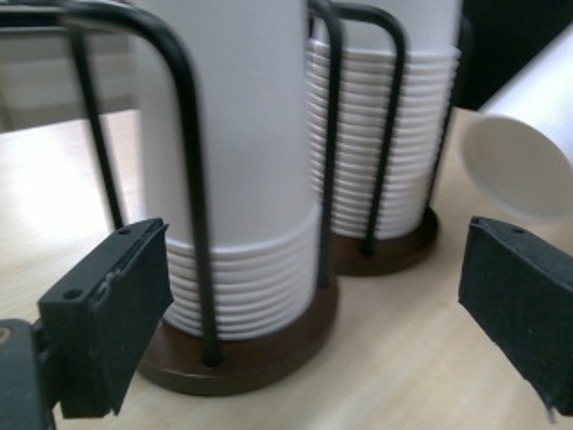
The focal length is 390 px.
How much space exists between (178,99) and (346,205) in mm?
137

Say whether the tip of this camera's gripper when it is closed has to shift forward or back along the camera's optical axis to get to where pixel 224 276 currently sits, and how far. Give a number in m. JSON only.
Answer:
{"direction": "forward", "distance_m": 0.027}

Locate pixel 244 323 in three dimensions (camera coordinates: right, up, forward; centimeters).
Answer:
(-1.7, -4.3, 15.3)

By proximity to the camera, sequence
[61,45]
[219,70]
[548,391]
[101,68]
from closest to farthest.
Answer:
[548,391] → [219,70] → [61,45] → [101,68]

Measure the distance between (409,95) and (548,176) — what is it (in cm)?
6.8

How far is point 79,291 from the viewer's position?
64mm

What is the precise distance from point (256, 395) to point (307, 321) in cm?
3.6

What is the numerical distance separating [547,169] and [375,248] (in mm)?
90

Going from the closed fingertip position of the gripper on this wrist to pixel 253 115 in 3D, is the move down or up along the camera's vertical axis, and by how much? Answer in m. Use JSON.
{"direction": "up", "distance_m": 0.039}

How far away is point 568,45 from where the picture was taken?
158 mm

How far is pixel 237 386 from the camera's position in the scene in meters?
0.144

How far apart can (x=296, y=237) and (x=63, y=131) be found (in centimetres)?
37.3

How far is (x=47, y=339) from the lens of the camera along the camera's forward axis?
0.062 metres

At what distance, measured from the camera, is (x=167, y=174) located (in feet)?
0.428

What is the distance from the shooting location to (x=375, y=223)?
201 millimetres

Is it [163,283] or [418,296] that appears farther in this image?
[418,296]

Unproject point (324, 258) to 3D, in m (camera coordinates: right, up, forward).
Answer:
(0.017, -0.020, 0.178)

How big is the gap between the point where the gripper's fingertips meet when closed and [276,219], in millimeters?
28

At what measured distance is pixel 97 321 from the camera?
2.47 inches

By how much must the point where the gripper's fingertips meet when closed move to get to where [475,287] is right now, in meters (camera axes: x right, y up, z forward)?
(0.037, -0.009, -0.023)

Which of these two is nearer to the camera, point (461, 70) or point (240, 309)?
point (240, 309)

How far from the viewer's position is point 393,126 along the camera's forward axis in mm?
175

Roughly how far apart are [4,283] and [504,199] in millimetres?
252

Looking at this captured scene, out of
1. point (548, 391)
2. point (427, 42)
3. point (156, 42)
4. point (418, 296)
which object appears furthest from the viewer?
point (418, 296)

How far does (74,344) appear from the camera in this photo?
63 millimetres

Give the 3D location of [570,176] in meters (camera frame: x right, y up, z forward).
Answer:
(0.104, 0.014, 0.143)
